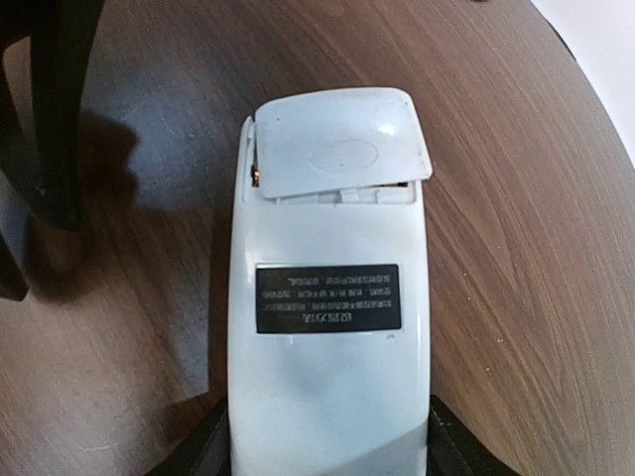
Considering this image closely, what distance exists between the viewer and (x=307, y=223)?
0.087 meters

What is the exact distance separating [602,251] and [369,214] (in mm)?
267

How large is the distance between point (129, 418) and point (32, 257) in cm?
6.2

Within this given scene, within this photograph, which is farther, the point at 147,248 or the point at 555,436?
the point at 555,436

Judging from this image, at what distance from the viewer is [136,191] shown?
0.339 ft

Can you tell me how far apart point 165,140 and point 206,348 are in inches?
2.96

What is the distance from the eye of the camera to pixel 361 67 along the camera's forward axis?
158mm

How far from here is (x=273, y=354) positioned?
0.079 meters

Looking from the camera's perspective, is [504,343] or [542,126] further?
[542,126]

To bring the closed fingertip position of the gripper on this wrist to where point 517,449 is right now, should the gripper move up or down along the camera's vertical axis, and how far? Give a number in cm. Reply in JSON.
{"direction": "down", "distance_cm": 6.2}

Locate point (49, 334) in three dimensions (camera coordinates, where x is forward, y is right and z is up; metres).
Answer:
(0.080, -0.088, -0.032)

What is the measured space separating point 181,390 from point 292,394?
0.042 metres

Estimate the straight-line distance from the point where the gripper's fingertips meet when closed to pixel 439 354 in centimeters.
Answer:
6.2

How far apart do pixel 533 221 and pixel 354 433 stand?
174 millimetres

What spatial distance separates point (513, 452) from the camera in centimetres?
13.5

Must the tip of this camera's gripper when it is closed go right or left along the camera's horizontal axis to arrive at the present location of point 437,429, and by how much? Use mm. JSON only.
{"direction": "right", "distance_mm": 28}

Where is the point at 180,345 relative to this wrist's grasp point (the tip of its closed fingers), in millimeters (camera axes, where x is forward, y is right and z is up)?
(5, -47, 20)

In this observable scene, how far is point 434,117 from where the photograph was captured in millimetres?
168

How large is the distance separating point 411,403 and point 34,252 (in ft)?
0.411

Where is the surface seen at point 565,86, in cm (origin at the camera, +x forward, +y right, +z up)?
(28.6, 27.5, 16.9)

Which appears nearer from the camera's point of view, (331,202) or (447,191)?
(331,202)

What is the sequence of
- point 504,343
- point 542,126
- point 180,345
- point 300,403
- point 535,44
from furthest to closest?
point 535,44
point 542,126
point 504,343
point 180,345
point 300,403

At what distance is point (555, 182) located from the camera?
0.208m

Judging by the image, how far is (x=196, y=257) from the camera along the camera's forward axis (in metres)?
0.106

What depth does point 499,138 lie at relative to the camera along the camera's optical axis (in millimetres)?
189

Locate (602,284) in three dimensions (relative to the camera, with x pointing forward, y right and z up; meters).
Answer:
(0.209, 0.232, -0.040)

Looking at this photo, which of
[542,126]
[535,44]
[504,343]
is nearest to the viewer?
[504,343]
